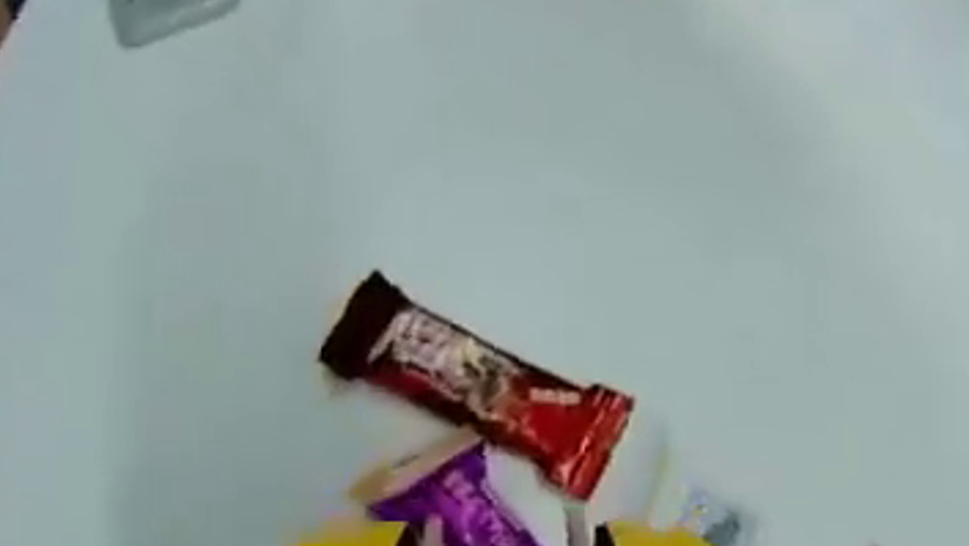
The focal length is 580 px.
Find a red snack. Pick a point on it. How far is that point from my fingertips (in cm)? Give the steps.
Where the fingertips would meet: pixel (555, 494), depth ~ 12.8 cm
Red snack: pixel (391, 344), depth ~ 17.7 cm
Ahead = object depth - fingertip depth = 17.7 - 12.8 = 4.9 cm
Right of the fingertips ~ -4.7 cm
Down from the fingertips ~ -2.8 cm
Straight-line distance = sqrt(ahead**2 + right**2 + down**2) = sqrt(4.9**2 + (-4.7)**2 + (-2.8)**2) = 7.3 cm
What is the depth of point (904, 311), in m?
0.235
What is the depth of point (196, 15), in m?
0.256
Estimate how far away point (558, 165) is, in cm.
24.2
